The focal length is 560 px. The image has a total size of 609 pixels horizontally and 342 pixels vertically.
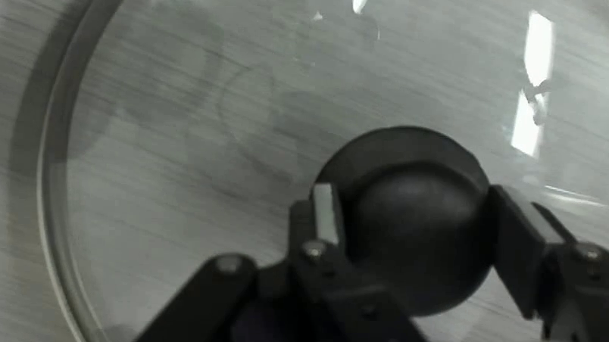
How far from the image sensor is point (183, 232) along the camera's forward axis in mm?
222

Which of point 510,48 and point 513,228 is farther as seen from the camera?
point 510,48

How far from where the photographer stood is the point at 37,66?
213 mm

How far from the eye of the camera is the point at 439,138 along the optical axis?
16.7 cm

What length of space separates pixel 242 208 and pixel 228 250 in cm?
1.8

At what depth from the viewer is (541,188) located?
0.708 ft

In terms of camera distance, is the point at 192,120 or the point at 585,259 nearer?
the point at 585,259

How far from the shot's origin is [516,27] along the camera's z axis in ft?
0.67

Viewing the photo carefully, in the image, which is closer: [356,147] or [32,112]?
[356,147]

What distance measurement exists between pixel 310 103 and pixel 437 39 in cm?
5.3

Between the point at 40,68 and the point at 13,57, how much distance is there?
0.01 m

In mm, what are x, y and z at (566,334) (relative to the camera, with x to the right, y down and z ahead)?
(51, 32, 108)

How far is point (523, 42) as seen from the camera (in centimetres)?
20.6

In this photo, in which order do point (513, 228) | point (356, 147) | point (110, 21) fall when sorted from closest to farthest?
point (513, 228)
point (356, 147)
point (110, 21)

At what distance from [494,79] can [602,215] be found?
0.07 meters

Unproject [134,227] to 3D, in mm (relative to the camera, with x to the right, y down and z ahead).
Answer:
(-67, 22, 221)

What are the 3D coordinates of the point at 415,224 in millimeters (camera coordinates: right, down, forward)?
(31, 15, 153)

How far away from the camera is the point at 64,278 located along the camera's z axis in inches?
8.51

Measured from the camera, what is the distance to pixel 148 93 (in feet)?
0.69

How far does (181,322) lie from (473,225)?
88 millimetres

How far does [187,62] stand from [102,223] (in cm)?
7.2

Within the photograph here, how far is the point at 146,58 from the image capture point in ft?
0.68

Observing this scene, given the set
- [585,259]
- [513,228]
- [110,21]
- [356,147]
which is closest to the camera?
[585,259]
